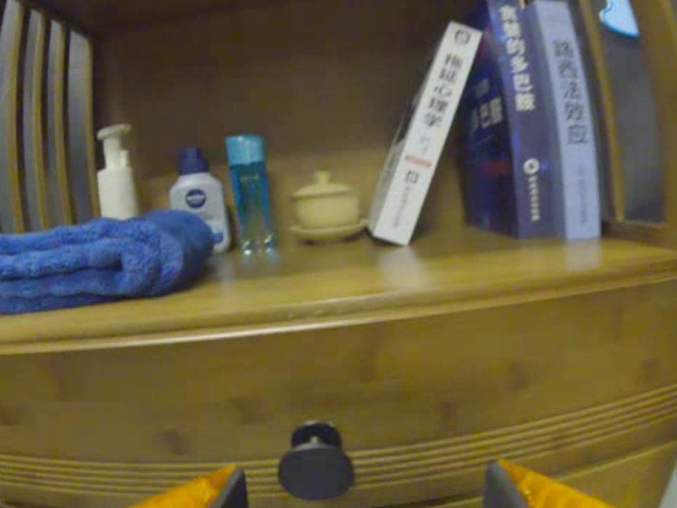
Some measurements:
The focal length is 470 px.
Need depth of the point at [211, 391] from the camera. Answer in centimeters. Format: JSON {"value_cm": 23.9}
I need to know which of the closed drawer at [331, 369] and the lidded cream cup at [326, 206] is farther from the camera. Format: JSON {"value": "lidded cream cup"}
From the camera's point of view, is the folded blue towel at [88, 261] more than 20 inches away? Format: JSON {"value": false}
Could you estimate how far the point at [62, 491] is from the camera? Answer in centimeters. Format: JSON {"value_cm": 24.3}
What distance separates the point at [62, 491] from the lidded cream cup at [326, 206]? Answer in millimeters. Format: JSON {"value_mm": 381}
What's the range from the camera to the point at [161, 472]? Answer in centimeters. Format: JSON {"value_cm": 24.3}
